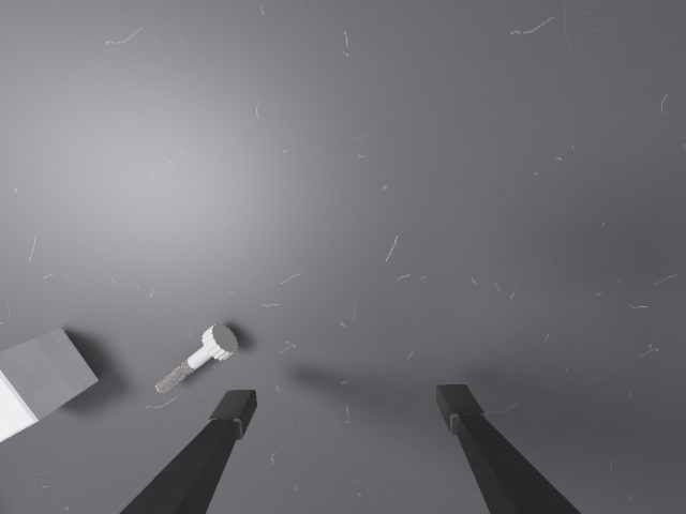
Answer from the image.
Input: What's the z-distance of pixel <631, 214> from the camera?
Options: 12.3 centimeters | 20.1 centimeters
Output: 12.3 centimeters
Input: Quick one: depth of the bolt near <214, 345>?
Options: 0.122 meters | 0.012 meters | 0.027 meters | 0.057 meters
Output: 0.122 meters
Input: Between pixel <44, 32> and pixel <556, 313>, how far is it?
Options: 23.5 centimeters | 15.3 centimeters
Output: 23.5 centimeters
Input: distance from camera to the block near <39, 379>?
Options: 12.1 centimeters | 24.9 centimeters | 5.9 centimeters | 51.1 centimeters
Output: 12.1 centimeters
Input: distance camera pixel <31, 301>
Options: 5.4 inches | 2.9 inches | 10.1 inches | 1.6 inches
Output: 5.4 inches
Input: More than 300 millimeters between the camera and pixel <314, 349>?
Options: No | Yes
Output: No
